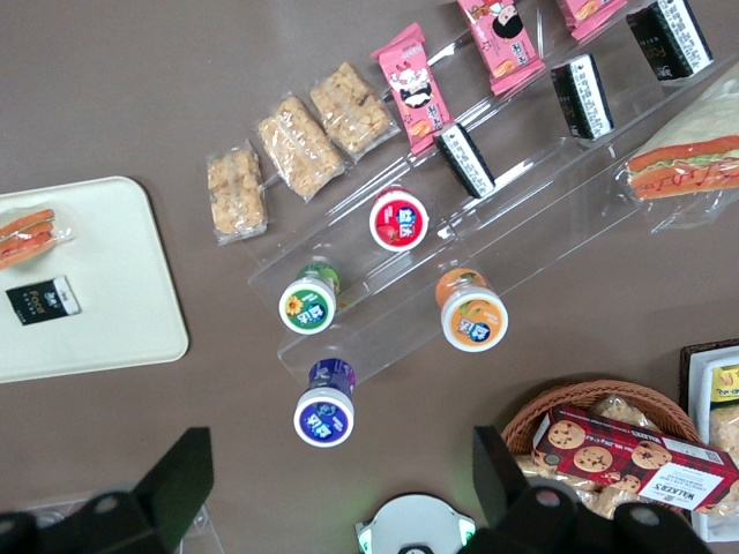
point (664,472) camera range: 572 millimetres
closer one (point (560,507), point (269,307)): Point (560,507)
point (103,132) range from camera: 563 millimetres
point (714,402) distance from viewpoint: 601 millimetres
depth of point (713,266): 589 millimetres
